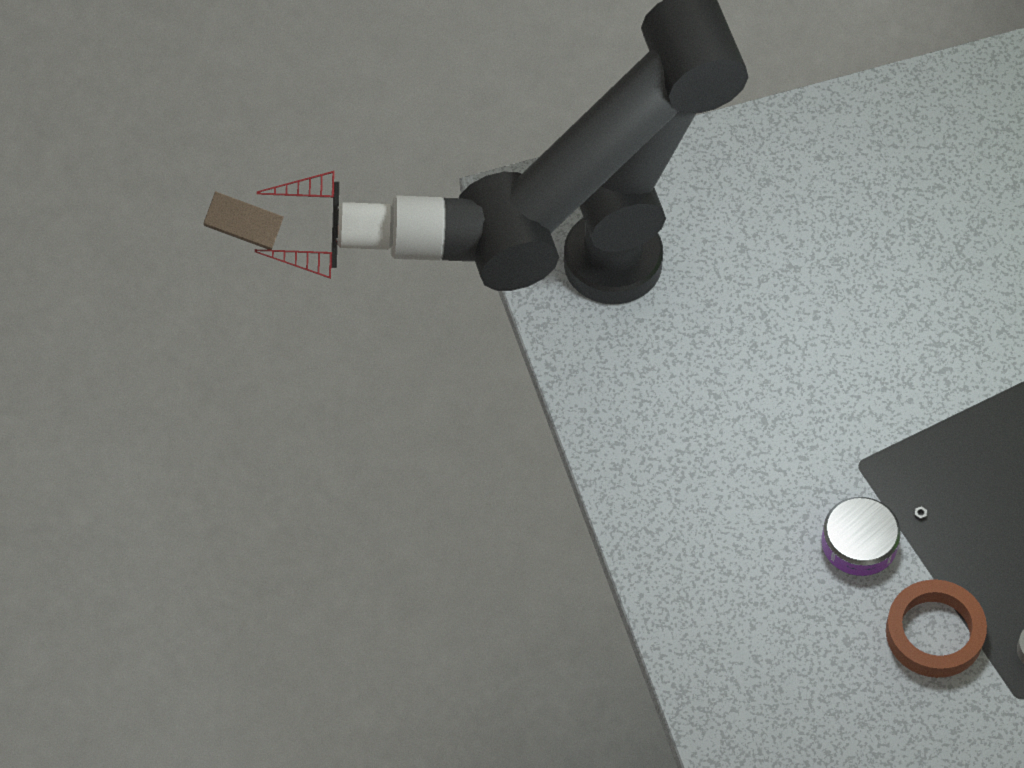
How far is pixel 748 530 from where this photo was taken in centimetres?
300.6

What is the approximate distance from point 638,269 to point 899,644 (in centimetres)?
55.0

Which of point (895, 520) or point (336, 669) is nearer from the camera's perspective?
point (895, 520)

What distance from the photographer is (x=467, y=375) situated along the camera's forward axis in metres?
4.085

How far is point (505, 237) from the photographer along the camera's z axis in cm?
287.7

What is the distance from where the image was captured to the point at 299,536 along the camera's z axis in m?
3.946

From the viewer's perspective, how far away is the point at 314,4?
14.618ft

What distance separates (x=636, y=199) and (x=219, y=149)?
4.732 feet

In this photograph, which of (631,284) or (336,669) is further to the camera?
(336,669)

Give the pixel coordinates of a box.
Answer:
(243, 220)

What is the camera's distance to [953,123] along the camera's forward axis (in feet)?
10.794

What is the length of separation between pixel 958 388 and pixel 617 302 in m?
0.407

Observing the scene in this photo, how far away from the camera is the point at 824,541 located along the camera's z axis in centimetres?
297.0

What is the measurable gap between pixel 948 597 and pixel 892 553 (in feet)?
0.252

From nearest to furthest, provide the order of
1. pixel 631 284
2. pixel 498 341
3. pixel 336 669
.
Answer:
pixel 631 284
pixel 336 669
pixel 498 341

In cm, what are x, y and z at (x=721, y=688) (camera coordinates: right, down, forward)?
(22.6, 32.9, 290.7)

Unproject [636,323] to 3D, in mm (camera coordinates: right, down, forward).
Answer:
(145, -71, 3147)

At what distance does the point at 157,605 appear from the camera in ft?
12.767
